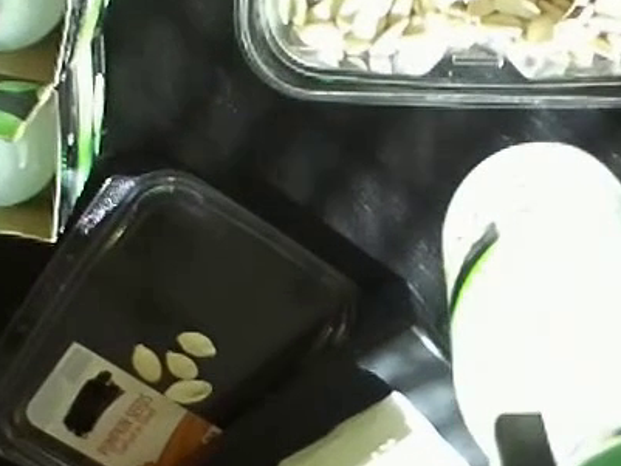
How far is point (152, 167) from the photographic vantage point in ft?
1.741

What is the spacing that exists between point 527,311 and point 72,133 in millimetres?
269

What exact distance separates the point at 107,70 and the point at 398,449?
0.683ft

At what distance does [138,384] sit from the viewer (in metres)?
0.562

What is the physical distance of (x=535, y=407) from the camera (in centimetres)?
17.8

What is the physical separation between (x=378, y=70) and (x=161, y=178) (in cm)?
11.7

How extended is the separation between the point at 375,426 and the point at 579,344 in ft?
1.102

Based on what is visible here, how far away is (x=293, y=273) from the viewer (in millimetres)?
545

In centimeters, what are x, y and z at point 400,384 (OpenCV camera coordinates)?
(4.2, 7.1, 52.5)

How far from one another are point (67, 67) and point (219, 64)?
0.115 m

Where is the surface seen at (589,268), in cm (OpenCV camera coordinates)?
(4.9, 0.6, 19.5)

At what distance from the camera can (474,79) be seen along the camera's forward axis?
453 millimetres

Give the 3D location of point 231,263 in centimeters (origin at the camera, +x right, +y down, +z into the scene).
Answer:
(-3.6, 1.5, 54.2)

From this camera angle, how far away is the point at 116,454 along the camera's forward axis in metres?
0.572

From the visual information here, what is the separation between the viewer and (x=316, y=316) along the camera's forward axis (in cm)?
55.3

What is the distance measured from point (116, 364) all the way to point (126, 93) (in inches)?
5.15

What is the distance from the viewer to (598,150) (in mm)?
528

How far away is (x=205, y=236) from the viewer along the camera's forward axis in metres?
0.537
